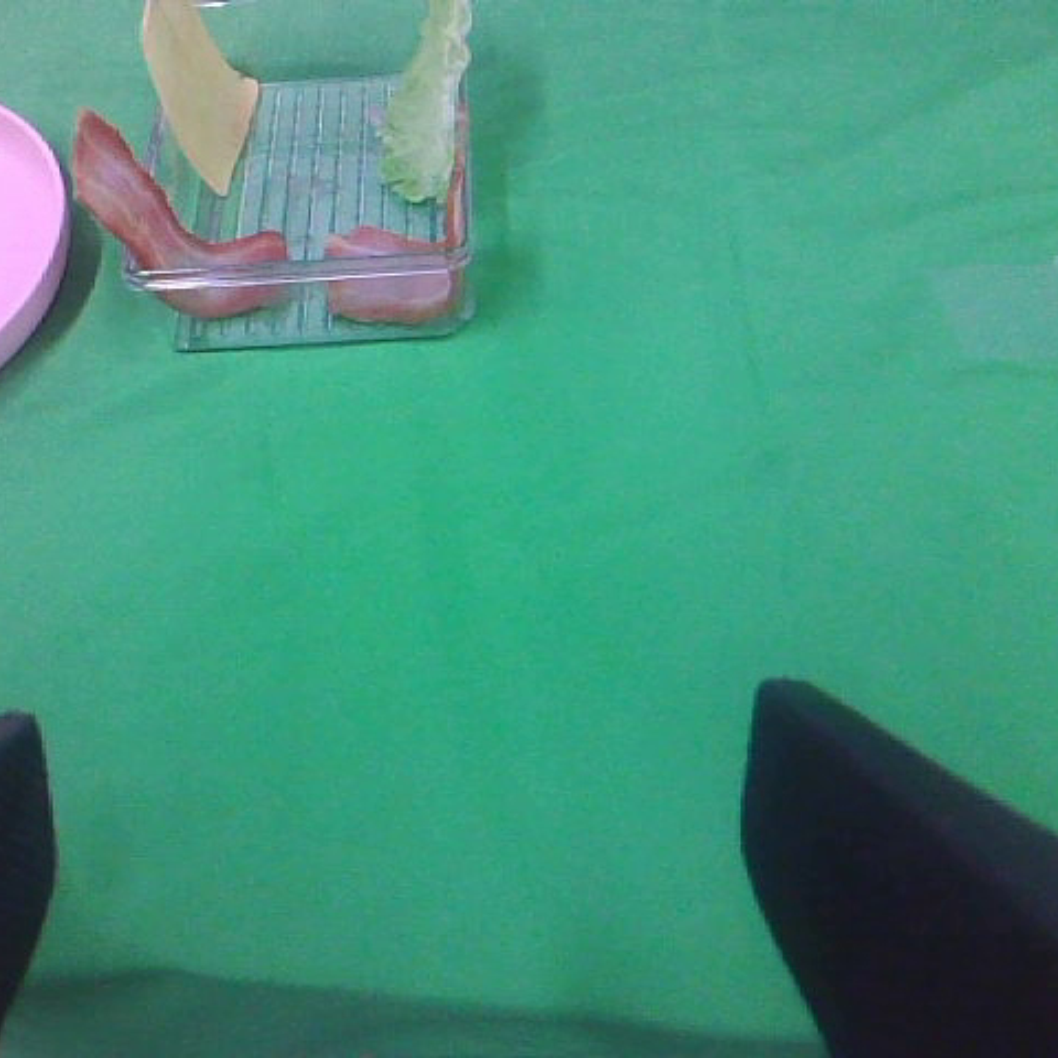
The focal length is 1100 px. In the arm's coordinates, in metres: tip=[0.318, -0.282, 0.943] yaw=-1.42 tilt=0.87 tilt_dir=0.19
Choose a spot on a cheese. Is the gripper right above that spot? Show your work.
Cheese: pixel (208, 98)
Spot straight below the gripper: (397, 975)
Error right in the image: about -0.079 m
Error up in the image: about 0.364 m
Image right, in the arm's axes = (cos(yaw), sin(yaw)) = (cos(-1.42), sin(-1.42)) = (0.150, -0.989)
Image up, in the arm's axes = (-sin(yaw), cos(yaw)) = (0.989, 0.150)
Move = error right * image right + error up * image up = -0.079 * (0.150, -0.989) + 0.364 * (0.989, 0.150) = (0.348, 0.133) m
Target = tip + move = (0.318, -0.282) + (0.348, 0.133) = (0.666, -0.149) m
Length of the move = sqrt(0.348^2 + 0.133^2) = 0.373 m
Lined up (within 0.02 m)? 0.373 >= 0.02, so no
